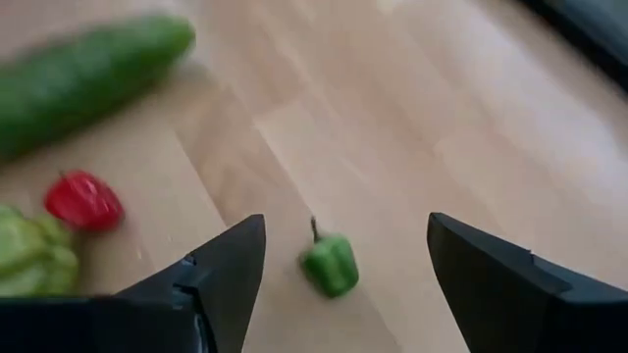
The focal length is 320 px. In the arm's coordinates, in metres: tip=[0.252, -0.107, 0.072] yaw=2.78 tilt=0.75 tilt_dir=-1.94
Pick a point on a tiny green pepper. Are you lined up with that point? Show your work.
Tiny green pepper: pixel (330, 265)
Going straight down, the gripper lands at: (331, 260)
Error right in the image ~ -0.001 m
Error up in the image ~ -0.003 m
Image right, in the arm's axes = (cos(yaw), sin(yaw)) = (cos(2.78), sin(2.78)) = (-0.935, 0.354)
Image up, in the arm's axes = (-sin(yaw), cos(yaw)) = (-0.354, -0.935)
Move = error right * image right + error up * image up = -0.001 * (-0.935, 0.354) + (-0.003) * (-0.354, -0.935) = (0.002, 0.002) m
Target = tip + move = (0.252, -0.107) + (0.002, 0.002) = (0.254, -0.105) m
Distance to move = sqrt(0.002**2 + 0.002**2) = 0.003 m
Lined up (within 0.02 m)? 0.003 < 0.02, so yes
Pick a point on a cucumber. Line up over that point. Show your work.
Cucumber: pixel (88, 73)
Going straight down, the gripper lands at: (331, 260)
Error right in the image ~ -0.145 m
Error up in the image ~ 0.104 m
Image right, in the arm's axes = (cos(yaw), sin(yaw)) = (cos(2.78), sin(2.78)) = (-0.935, 0.354)
Image up, in the arm's axes = (-sin(yaw), cos(yaw)) = (-0.354, -0.935)
Move = error right * image right + error up * image up = -0.145 * (-0.935, 0.354) + 0.104 * (-0.354, -0.935) = (0.099, -0.149) m
Target = tip + move = (0.252, -0.107) + (0.099, -0.149) = (0.351, -0.256) m
Distance to move = sqrt(0.099**2 + (-0.149)**2) = 0.179 m
Lined up before the move (within 0.02 m)? 0.179 >= 0.02, so no
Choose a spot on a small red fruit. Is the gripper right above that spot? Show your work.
Small red fruit: pixel (84, 200)
Going straight down, the gripper lands at: (331, 260)
Error right in the image ~ -0.137 m
Error up in the image ~ 0.029 m
Image right, in the arm's axes = (cos(yaw), sin(yaw)) = (cos(2.78), sin(2.78)) = (-0.935, 0.354)
Image up, in the arm's axes = (-sin(yaw), cos(yaw)) = (-0.354, -0.935)
Move = error right * image right + error up * image up = -0.137 * (-0.935, 0.354) + 0.029 * (-0.354, -0.935) = (0.118, -0.076) m
Target = tip + move = (0.252, -0.107) + (0.118, -0.076) = (0.370, -0.183) m
Distance to move = sqrt(0.118**2 + (-0.076)**2) = 0.140 m
Lined up (within 0.02 m)? 0.140 >= 0.02, so no
